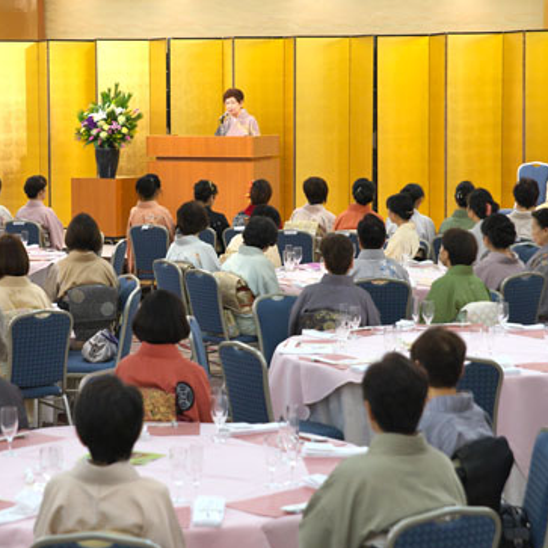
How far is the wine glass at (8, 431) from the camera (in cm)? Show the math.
Endpoints: (9, 406), (9, 451)
Actual size ≈ 15.7 cm
Size in the image = 451 − 406 = 45 px
Focal length ≈ 1210 px
Distance = focal length × actual size ÷ size in the image = 1210 × 15.7 ÷ 45 = 422.2 cm
